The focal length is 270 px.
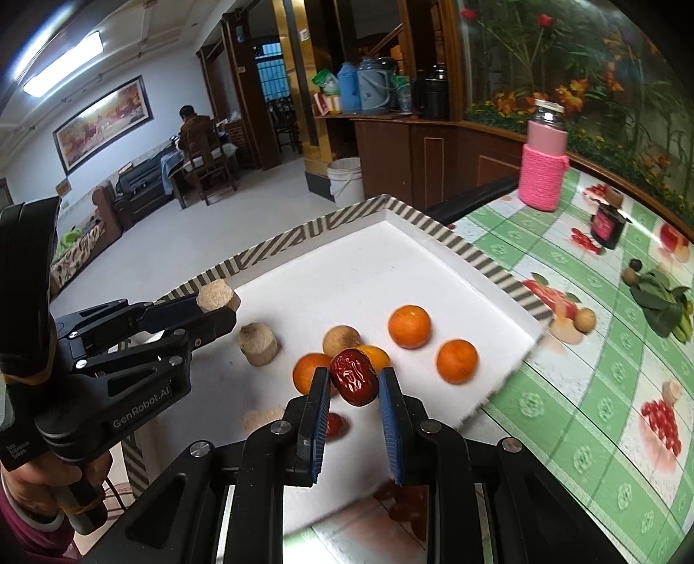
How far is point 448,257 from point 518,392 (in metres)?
0.14

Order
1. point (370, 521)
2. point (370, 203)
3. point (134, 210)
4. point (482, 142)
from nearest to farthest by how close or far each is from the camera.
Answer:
point (370, 521), point (370, 203), point (482, 142), point (134, 210)

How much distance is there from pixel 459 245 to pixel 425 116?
1264 millimetres

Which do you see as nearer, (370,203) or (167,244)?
(370,203)

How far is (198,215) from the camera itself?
2.45 meters

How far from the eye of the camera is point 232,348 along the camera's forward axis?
211 mm

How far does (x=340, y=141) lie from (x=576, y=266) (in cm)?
192.8

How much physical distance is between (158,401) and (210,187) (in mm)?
3499

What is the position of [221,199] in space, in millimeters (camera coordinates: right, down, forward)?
(-1453, -1248, 2635)

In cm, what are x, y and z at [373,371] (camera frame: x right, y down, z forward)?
(1.1, 2.8, 12.0)

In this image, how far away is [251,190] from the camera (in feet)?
8.63

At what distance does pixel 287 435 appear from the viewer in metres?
0.07

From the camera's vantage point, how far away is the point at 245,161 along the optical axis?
318.3 centimetres

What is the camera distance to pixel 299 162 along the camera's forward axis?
3.12m

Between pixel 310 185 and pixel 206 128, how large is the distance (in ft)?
4.93

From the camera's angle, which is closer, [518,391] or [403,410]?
[403,410]

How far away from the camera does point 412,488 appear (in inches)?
5.36

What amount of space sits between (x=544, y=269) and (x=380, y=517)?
0.971ft

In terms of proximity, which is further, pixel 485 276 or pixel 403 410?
pixel 485 276

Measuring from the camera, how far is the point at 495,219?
32.3 cm

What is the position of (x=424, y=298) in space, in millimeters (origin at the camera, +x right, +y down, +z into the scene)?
(67, -9, 230)

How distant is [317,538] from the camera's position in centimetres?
12.0

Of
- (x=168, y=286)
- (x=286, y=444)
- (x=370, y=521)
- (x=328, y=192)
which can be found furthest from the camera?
(x=328, y=192)
